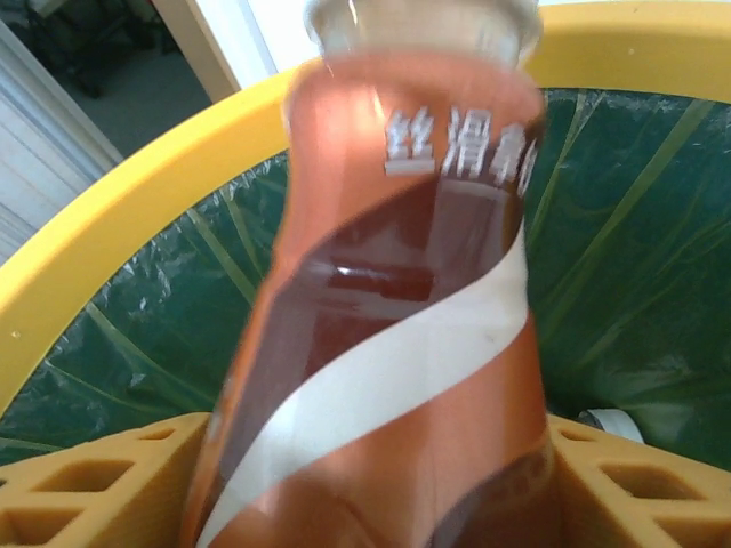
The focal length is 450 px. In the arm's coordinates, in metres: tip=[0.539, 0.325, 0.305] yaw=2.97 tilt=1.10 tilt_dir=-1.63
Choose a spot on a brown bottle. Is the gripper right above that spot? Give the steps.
Brown bottle: pixel (388, 343)
Where the gripper would land: (366, 433)
Offset right in the picture ≈ 0.012 m
Offset up in the picture ≈ 0.002 m
Picture right, in the arm's axes = (cos(yaw), sin(yaw)) = (cos(2.97), sin(2.97)) = (-0.985, 0.171)
Picture up, in the arm's axes = (-sin(yaw), cos(yaw)) = (-0.171, -0.985)
Move = offset right × picture right + offset up × picture up = 0.012 × (-0.985, 0.171) + 0.002 × (-0.171, -0.985) = (-0.012, 0.000) m
Goal = tip + move = (0.539, 0.325) + (-0.012, 0.000) = (0.527, 0.325) m
Length of the move = √((-0.012)² + 0.000²) = 0.012 m
Lined up (within 0.02 m)? 0.012 < 0.02, so yes
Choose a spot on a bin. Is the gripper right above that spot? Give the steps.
Bin: pixel (137, 217)
Where the gripper would land: (366, 433)
Offset right in the picture ≈ -0.065 m
Offset up in the picture ≈ 0.061 m
Picture right, in the arm's axes = (cos(yaw), sin(yaw)) = (cos(2.97), sin(2.97)) = (-0.985, 0.171)
Picture up, in the arm's axes = (-sin(yaw), cos(yaw)) = (-0.171, -0.985)
Move = offset right × picture right + offset up × picture up = -0.065 × (-0.985, 0.171) + 0.061 × (-0.171, -0.985) = (0.054, -0.071) m
Goal = tip + move = (0.539, 0.325) + (0.054, -0.071) = (0.593, 0.254) m
Length of the move = √(0.054² + (-0.071)²) = 0.089 m
Lined up (within 0.02 m)? 0.089 ≥ 0.02, so no
